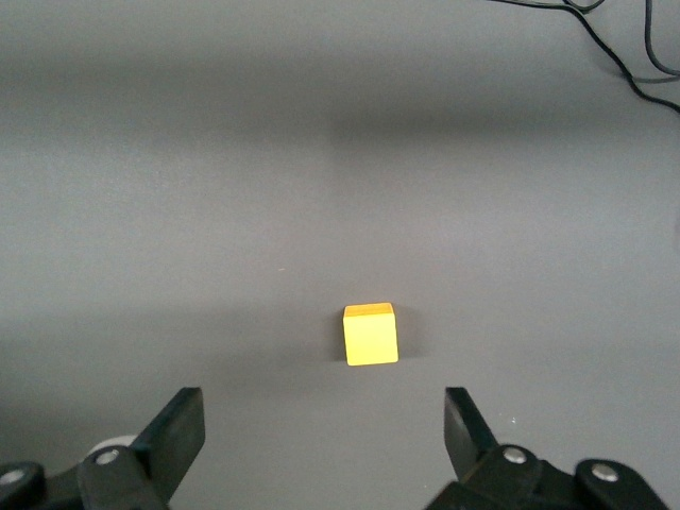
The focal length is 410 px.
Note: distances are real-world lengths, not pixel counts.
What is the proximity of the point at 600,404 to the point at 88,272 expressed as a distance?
591 mm

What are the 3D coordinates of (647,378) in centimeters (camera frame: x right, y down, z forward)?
(33.4, 13.4, 44.6)

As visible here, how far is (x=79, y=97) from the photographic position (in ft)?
1.447

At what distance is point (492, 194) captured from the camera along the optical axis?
43.3cm

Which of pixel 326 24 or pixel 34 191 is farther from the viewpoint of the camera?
pixel 34 191

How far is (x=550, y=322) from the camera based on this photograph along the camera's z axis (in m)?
0.444

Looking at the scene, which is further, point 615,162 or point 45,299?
point 45,299

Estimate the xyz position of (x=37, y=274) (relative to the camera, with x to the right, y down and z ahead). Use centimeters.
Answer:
(-34.8, 2.1, 46.4)

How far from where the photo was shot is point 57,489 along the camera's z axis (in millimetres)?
102

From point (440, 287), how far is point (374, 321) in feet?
0.300

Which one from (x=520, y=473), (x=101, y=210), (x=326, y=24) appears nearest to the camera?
(x=520, y=473)

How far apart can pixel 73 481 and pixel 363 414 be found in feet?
1.284

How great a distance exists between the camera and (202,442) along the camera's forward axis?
0.149 m

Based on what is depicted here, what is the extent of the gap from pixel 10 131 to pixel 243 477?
0.470 metres

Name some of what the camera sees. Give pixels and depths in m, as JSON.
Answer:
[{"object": "block", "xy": [371, 334], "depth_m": 0.402}]

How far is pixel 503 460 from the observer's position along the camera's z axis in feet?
0.338

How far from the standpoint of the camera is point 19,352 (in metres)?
0.474

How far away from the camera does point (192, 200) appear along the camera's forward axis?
1.467 feet
